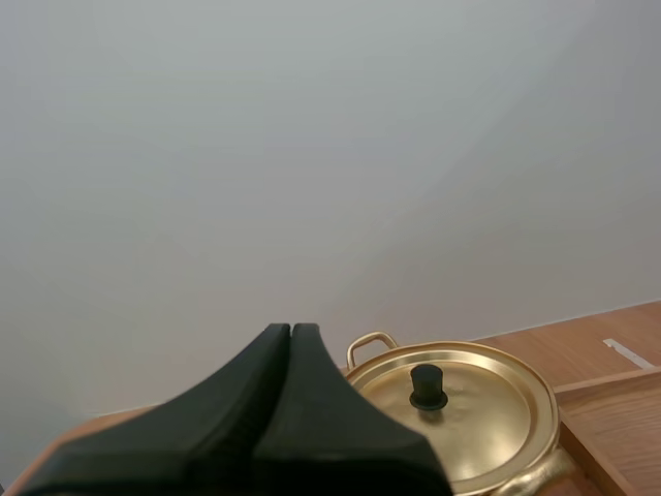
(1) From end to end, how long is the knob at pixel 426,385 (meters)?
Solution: roughly 0.032m
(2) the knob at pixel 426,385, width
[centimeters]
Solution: roughly 2.1cm
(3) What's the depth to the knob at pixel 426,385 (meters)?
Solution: roughly 0.284m
